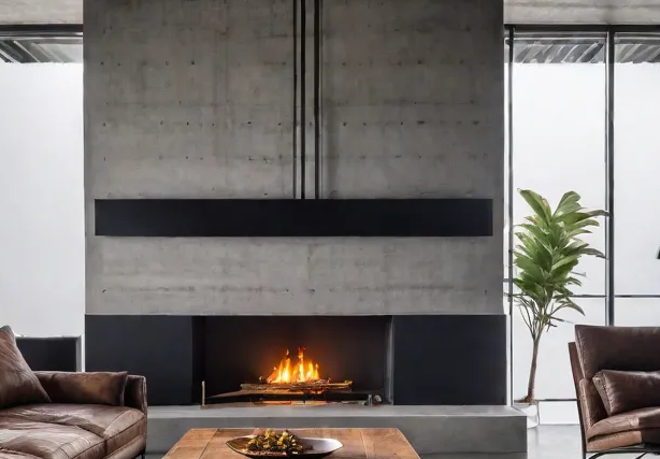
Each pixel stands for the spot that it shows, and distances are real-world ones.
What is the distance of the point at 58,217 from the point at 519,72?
419cm

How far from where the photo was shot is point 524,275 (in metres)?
7.13

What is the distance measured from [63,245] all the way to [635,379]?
4.74 meters

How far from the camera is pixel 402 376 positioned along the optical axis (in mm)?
6436

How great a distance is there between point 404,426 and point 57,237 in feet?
11.5

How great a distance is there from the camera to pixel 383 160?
21.5ft

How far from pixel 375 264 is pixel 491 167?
45.1 inches

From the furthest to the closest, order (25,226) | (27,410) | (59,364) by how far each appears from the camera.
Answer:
(25,226) → (59,364) → (27,410)

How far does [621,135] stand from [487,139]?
68.2 inches

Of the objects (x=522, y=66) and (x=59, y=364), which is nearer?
(x=59, y=364)

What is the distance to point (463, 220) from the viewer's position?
646cm

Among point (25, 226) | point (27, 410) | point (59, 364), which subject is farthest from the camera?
point (25, 226)

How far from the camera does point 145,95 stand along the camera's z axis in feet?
21.5

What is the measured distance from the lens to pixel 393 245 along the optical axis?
6512 millimetres

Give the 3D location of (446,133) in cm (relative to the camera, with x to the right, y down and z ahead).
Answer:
(88, -72, 657)

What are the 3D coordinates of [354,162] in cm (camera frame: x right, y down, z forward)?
(18, -50, 655)

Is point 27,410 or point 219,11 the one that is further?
point 219,11

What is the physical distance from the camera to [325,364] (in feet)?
22.5

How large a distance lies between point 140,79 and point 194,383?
2.34 metres

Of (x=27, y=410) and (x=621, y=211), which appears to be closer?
(x=27, y=410)

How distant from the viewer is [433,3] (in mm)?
6623

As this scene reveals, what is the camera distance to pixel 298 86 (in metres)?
6.55

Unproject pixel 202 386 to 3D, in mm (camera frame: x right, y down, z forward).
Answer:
(-950, 1170, 6380)
